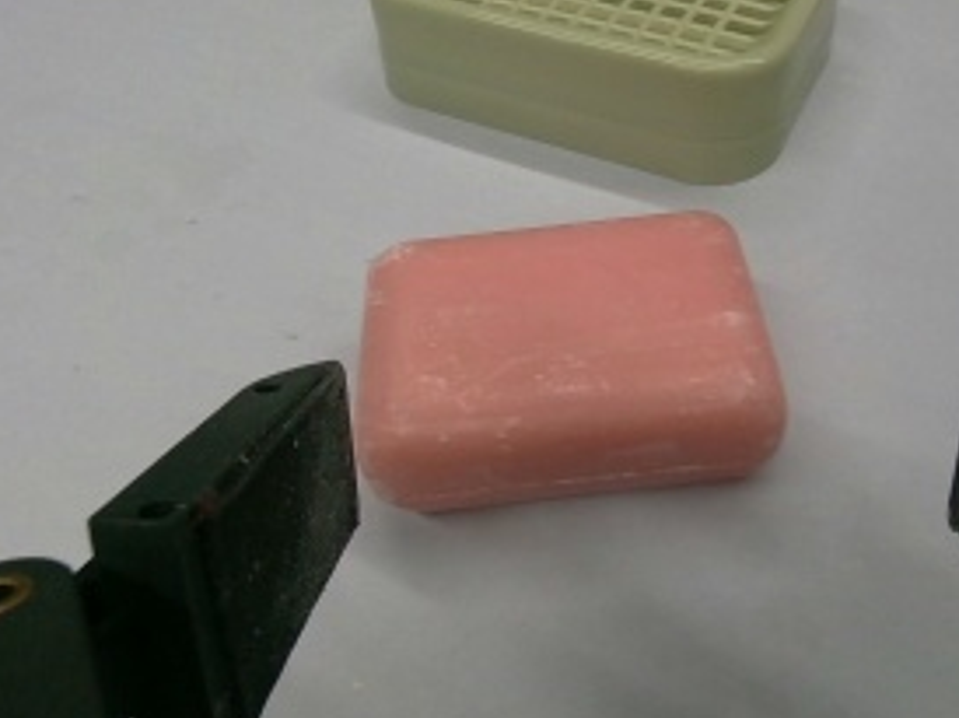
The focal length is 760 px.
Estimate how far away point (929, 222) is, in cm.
19.0
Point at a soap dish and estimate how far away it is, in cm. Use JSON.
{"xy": [638, 57], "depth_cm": 18.1}
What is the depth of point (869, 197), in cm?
19.6
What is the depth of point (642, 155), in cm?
20.1
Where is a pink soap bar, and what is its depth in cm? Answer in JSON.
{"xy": [568, 366], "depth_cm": 13.5}
